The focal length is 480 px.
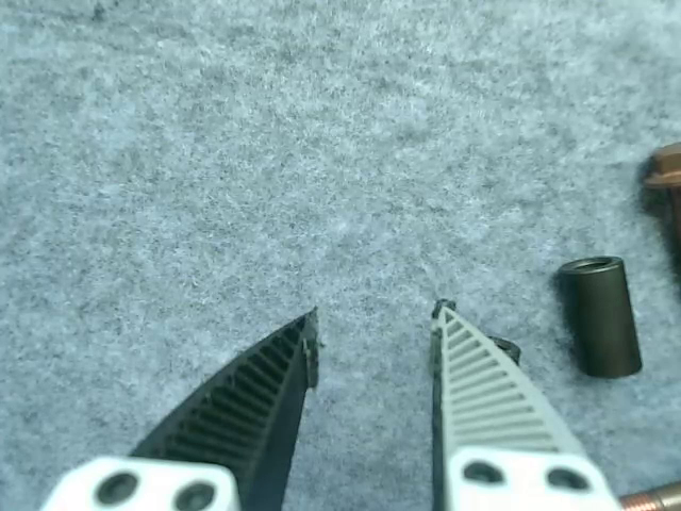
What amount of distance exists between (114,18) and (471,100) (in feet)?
0.376

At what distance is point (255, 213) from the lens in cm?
15.6

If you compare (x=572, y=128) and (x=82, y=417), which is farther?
(x=82, y=417)

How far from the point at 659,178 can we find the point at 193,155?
0.140 m

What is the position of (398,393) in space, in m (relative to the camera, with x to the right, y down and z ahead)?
(0.019, 0.047, 0.160)

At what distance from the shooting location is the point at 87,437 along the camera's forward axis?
0.168 m

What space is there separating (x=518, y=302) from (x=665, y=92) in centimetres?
7.7

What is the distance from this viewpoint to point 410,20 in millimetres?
146

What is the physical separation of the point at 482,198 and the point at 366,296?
1.90 inches

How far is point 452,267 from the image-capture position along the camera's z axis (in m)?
0.155

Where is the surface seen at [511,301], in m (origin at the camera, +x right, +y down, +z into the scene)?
(0.055, 0.015, 0.155)

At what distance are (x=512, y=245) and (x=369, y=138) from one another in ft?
0.185

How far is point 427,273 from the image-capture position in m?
0.155

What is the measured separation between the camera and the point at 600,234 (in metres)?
0.151

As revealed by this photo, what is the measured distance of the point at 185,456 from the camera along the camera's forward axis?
8.3 centimetres

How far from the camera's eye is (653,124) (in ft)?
0.479

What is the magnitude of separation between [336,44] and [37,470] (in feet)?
0.587

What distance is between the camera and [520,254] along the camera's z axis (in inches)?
6.02

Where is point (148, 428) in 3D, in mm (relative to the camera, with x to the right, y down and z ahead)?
(-66, 61, 167)
